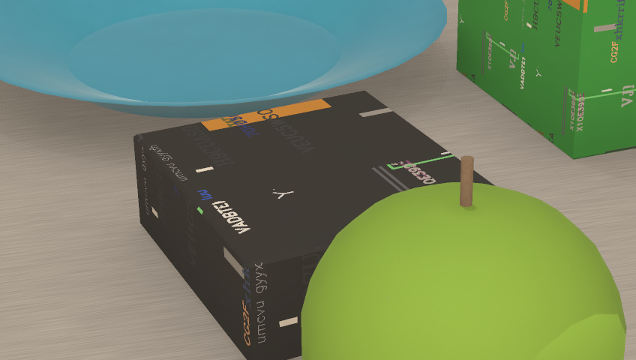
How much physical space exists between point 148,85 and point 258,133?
0.11m

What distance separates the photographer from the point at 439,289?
0.845ft

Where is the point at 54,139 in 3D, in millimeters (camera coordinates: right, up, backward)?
(-89, 14, -461)

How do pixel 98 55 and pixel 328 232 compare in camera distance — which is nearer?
pixel 328 232

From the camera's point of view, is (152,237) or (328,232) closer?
(328,232)

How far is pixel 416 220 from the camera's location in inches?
10.66

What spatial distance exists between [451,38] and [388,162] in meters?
0.18

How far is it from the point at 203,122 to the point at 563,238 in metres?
0.15

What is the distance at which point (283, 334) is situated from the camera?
33.3 centimetres

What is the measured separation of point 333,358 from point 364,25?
28.2cm

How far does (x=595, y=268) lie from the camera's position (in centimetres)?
27.1

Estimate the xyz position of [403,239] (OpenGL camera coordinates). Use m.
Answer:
(0.017, -0.012, -0.267)

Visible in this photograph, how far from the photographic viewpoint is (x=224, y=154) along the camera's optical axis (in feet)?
1.24

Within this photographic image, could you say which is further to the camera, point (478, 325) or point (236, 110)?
point (236, 110)

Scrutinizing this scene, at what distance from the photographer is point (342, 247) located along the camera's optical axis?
27.7cm

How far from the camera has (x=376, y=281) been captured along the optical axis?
264 mm

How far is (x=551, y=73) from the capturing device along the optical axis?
0.44 m
